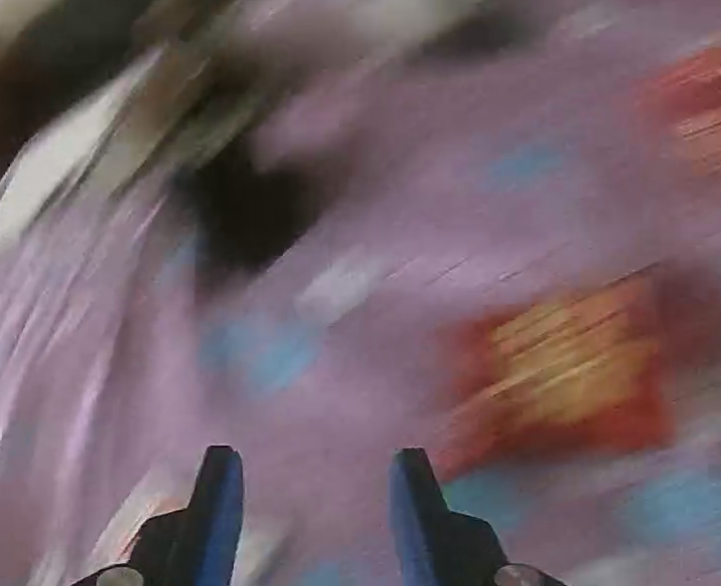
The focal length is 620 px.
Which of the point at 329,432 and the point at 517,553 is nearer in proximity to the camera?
the point at 517,553

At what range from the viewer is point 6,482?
268mm

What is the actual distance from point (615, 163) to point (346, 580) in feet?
0.51

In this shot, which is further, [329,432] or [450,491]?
[329,432]

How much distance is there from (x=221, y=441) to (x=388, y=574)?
0.09 meters

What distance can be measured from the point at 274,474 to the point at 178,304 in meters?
0.11

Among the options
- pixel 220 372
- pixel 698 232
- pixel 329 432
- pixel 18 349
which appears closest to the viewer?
pixel 698 232

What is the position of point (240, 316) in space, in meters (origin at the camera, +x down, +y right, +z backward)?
(0.010, -0.049, -0.251)

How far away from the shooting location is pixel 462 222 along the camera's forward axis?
0.704ft

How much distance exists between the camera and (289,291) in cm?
24.5

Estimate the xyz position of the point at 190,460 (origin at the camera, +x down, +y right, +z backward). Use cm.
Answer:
(6.1, -6.2, -21.5)

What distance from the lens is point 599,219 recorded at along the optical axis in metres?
0.18

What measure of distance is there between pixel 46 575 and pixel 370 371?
0.16 metres

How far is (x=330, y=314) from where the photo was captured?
0.23 metres

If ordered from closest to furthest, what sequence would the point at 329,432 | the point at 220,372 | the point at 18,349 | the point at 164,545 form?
the point at 164,545, the point at 329,432, the point at 220,372, the point at 18,349

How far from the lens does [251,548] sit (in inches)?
7.06

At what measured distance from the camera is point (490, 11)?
30.2 centimetres

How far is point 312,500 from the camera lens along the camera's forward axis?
7.10 inches

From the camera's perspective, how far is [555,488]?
0.14 metres

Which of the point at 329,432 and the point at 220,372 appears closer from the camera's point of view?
the point at 329,432

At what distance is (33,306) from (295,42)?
251 mm

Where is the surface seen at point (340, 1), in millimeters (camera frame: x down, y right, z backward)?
(-164, -9, -321)

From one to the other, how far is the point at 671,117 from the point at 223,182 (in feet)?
0.56
